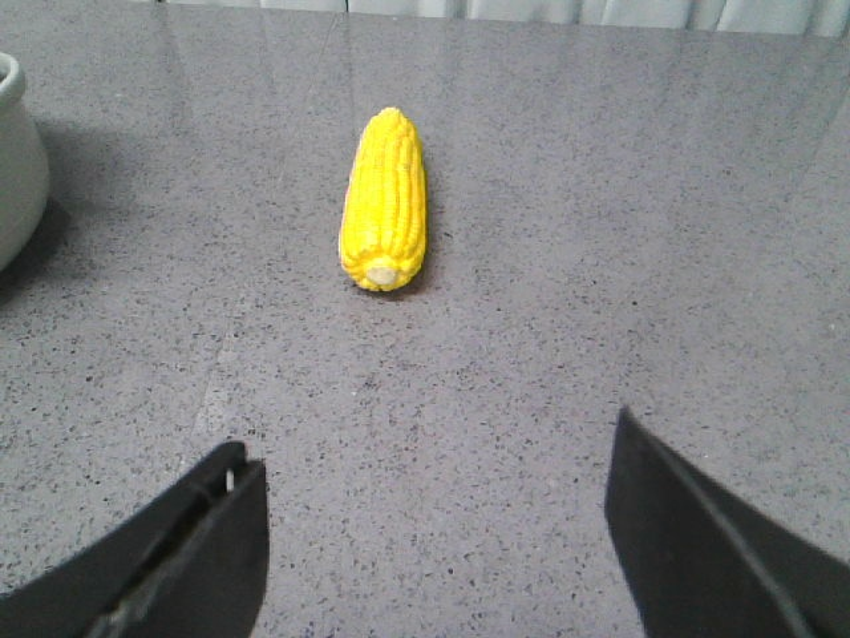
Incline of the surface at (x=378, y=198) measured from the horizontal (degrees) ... 4°
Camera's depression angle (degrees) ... 46°
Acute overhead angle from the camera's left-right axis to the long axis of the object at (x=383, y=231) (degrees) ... 88°
